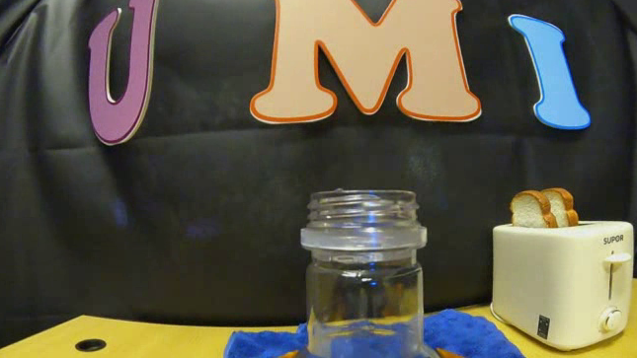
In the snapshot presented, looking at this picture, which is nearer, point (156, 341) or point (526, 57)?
point (156, 341)

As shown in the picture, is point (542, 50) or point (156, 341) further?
point (542, 50)

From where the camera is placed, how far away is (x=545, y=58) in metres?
0.455

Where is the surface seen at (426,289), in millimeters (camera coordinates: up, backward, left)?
(-187, -425, -159)

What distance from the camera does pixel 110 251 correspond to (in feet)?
1.432

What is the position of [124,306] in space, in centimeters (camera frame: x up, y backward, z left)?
(-23.4, -43.9, 35.3)

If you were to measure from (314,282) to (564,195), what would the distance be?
38.6 cm

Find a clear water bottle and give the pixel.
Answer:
(364, 319)

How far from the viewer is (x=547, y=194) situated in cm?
33.5

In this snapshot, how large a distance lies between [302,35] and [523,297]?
51.6 cm

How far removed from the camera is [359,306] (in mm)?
81

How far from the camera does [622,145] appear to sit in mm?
436

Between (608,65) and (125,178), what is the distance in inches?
40.73

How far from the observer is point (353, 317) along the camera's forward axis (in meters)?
0.082

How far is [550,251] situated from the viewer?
0.855 feet

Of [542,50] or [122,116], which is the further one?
[542,50]

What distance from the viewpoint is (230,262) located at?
437 mm

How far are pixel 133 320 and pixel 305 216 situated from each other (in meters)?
0.386
